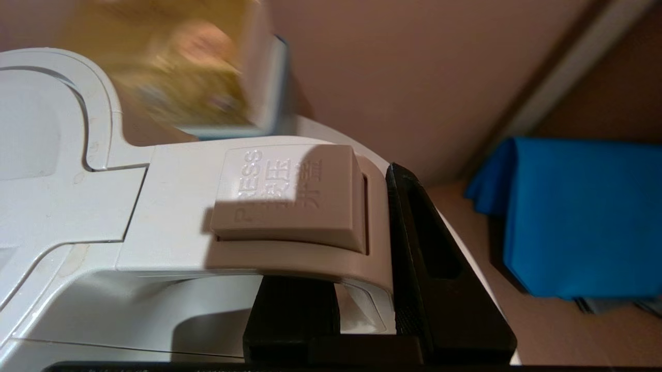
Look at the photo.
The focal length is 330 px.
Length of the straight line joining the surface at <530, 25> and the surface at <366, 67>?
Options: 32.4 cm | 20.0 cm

20.0 cm

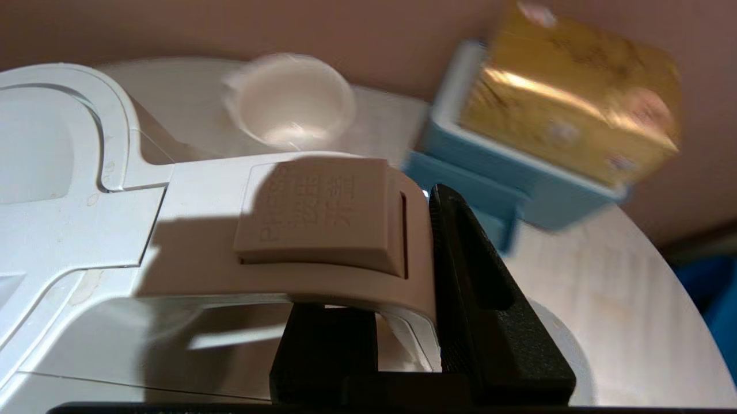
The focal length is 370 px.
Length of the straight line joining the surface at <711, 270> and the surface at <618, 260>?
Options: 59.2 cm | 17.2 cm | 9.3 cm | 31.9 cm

31.9 cm

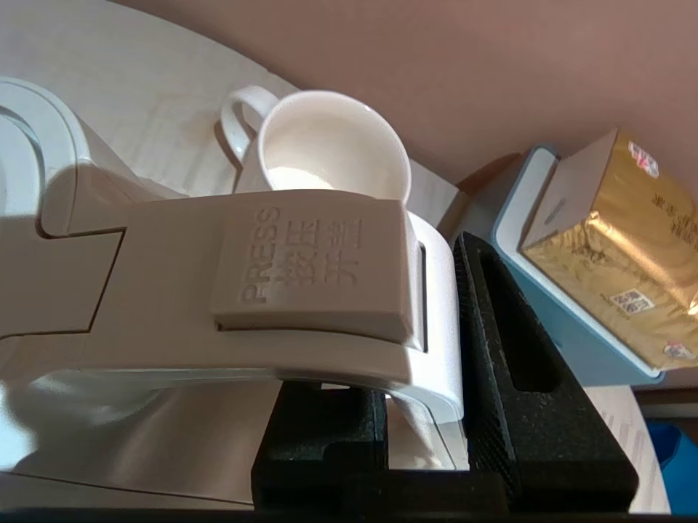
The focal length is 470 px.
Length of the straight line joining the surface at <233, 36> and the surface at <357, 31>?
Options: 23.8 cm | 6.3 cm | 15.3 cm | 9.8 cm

9.8 cm

